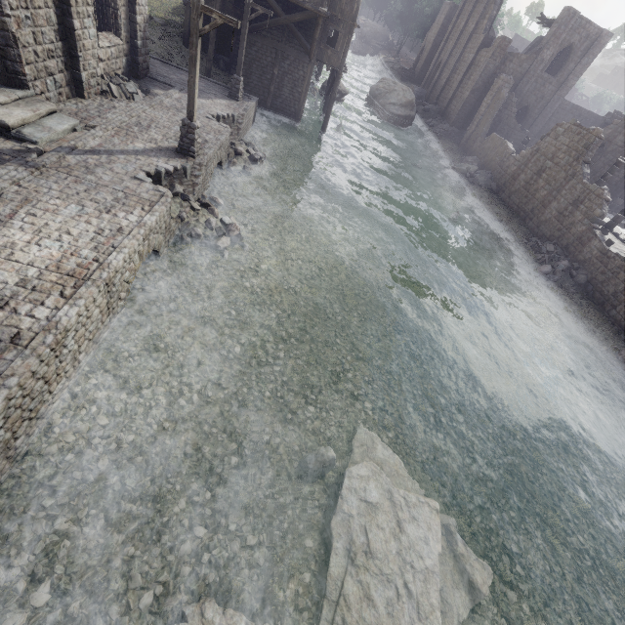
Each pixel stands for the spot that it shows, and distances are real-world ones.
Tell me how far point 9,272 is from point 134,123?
384 inches

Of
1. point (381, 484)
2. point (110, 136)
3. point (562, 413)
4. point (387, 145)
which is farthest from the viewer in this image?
point (387, 145)

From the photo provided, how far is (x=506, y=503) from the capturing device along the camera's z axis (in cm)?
952

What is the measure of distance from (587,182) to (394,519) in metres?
26.8

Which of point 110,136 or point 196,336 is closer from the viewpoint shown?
point 196,336

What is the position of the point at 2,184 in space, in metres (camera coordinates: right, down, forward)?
(-8.28, -3.43, 8.34)

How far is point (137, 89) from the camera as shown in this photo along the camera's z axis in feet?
49.5

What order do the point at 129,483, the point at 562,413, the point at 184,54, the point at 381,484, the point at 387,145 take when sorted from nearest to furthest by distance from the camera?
the point at 129,483 < the point at 381,484 < the point at 562,413 < the point at 184,54 < the point at 387,145

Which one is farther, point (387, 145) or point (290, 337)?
point (387, 145)

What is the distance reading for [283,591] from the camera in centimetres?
633

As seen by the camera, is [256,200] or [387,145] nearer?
[256,200]

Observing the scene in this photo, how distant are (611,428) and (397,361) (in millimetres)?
9795

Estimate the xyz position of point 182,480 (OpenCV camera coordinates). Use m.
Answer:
(-2.88, 3.72, 6.90)

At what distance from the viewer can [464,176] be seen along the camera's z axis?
31.1 meters

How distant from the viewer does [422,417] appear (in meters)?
10.6

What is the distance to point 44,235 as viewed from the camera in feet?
25.5

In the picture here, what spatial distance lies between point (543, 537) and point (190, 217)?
52.1 feet

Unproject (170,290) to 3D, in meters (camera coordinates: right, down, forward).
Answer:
(-4.57, -0.71, 10.05)

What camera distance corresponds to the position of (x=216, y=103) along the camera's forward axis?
60.2ft

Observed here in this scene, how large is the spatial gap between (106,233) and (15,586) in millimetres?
7468

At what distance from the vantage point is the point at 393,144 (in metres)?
33.4

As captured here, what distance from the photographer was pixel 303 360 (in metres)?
10.4

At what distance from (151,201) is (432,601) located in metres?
13.0
